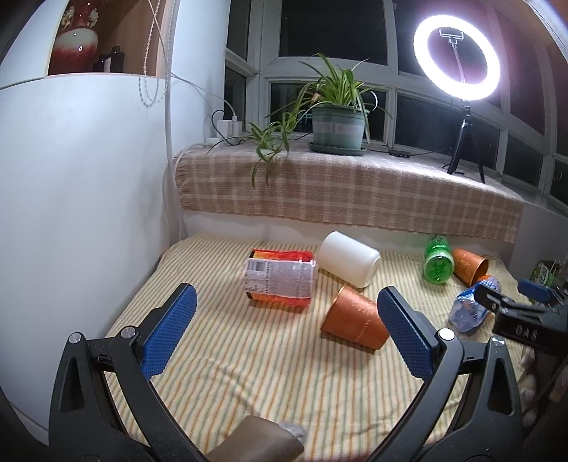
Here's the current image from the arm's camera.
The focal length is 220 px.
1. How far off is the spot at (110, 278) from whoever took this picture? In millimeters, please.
307 millimetres.
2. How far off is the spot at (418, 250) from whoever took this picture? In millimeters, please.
446 millimetres.
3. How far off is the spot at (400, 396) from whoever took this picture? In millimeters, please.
169 millimetres.
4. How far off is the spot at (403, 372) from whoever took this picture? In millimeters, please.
200 millimetres.
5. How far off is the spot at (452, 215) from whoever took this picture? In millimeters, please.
388 millimetres.
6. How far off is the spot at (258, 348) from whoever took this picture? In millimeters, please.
249 millimetres.
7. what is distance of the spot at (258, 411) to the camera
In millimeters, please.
169 millimetres.
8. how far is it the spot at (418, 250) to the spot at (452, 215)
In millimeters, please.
119 millimetres.
